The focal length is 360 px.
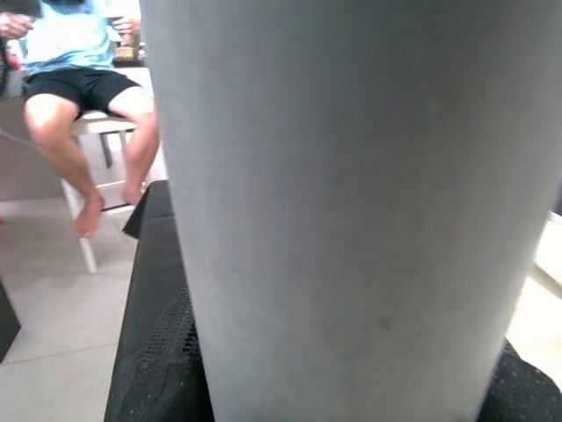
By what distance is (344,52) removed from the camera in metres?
0.040

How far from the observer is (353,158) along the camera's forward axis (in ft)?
0.161

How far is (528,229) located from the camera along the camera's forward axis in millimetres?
55

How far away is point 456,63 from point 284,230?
0.030 m

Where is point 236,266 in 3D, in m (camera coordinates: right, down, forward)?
(-0.006, 0.010, 0.057)

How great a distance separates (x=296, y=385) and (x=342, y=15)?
5.2cm

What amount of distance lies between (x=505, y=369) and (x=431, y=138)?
0.045 meters

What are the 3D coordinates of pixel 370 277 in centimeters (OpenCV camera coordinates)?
(1.4, 1.1, 5.3)

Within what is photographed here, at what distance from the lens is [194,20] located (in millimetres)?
45

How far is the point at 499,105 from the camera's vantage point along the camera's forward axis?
0.137 feet

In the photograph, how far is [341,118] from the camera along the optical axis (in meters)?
0.044

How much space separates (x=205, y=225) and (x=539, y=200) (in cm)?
5.2

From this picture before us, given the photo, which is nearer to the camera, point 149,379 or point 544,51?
point 544,51

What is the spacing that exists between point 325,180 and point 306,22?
1.9 centimetres

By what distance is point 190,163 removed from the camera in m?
0.061

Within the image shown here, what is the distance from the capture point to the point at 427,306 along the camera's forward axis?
53 millimetres

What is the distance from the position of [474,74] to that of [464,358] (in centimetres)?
4.2

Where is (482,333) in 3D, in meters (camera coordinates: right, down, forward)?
(0.032, 0.020, 0.055)

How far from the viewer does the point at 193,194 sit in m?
0.062
